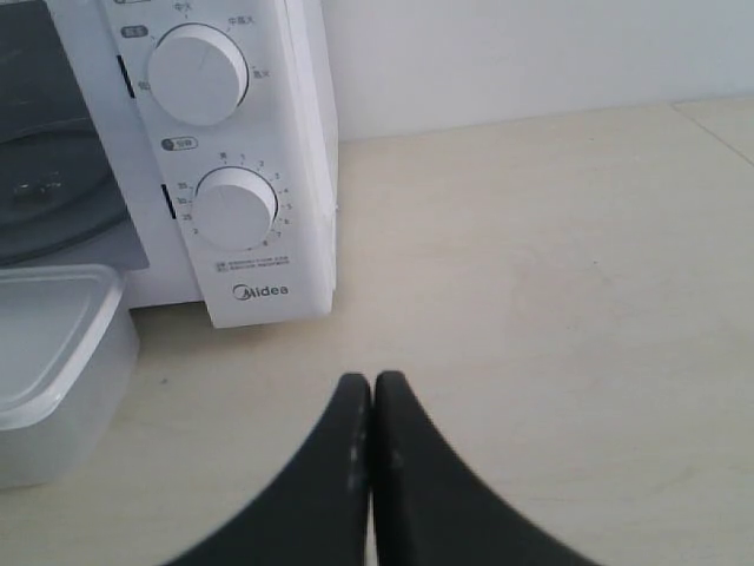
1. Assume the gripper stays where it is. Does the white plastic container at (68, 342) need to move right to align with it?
yes
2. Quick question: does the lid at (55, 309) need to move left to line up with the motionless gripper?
no
